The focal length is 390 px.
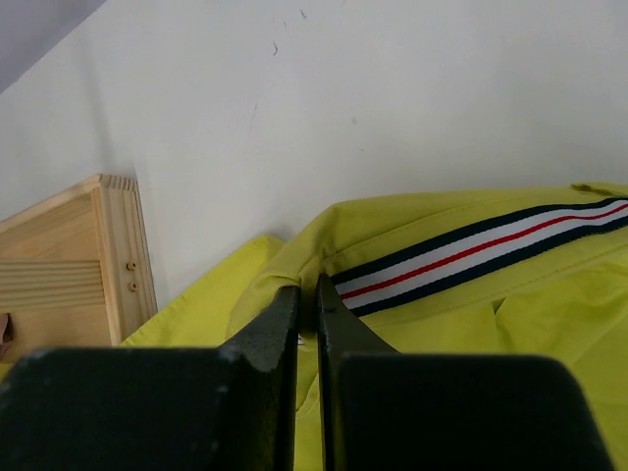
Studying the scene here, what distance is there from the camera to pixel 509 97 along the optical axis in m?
0.293

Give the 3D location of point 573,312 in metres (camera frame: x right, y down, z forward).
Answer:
(0.182, 0.055, 0.269)

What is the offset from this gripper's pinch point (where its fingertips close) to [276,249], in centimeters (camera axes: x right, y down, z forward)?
(-3.2, -0.5, 19.1)

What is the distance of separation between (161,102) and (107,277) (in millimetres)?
211

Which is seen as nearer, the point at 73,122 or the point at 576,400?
the point at 576,400

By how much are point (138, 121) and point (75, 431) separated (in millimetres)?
507

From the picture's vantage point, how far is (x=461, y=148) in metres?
0.307

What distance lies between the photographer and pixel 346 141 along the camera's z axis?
350 millimetres

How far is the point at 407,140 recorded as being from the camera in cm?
32.6

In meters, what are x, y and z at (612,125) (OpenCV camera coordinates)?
(0.207, -0.077, 0.265)

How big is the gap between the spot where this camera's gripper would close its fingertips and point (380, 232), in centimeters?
5.0

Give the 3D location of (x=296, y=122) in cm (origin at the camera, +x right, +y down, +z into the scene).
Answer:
(-1.8, -11.0, 37.3)

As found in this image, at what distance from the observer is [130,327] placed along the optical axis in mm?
414

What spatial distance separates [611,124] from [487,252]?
16.7 cm

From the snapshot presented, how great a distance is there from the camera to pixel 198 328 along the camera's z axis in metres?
0.394

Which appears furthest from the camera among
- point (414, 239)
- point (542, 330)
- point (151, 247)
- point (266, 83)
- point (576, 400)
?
point (151, 247)

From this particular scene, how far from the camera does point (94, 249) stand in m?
0.494

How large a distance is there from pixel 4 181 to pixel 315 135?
0.545m

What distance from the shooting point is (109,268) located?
416 mm

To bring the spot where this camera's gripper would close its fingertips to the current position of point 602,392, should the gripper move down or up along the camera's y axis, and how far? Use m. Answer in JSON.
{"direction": "down", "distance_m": 0.089}

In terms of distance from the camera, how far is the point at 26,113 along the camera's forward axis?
0.578m

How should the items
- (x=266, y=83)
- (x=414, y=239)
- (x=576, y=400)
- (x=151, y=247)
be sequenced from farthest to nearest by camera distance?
(x=151, y=247)
(x=266, y=83)
(x=414, y=239)
(x=576, y=400)

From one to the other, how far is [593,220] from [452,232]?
0.076 meters

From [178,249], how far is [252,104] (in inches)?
7.11

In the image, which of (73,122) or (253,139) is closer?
(253,139)

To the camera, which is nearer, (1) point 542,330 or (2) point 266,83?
(1) point 542,330

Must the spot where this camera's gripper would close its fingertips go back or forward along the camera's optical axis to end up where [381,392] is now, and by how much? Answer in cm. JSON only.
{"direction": "back", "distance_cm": 11.8}
